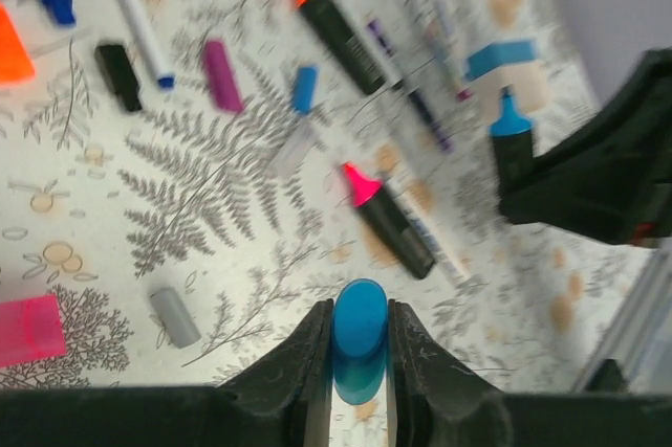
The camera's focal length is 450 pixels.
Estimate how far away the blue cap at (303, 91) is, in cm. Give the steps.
Actual size ≈ 3.2 cm
Edges: (300, 114), (308, 66)
Apparent size = √((308 − 300)² + (114 − 66)²) = 49 px
Depth = focal length × actual size ÷ apparent size = 450 × 3.2 ÷ 49 = 29.4 cm
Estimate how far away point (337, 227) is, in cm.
29.9
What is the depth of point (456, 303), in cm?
35.6
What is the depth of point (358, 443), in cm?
28.8
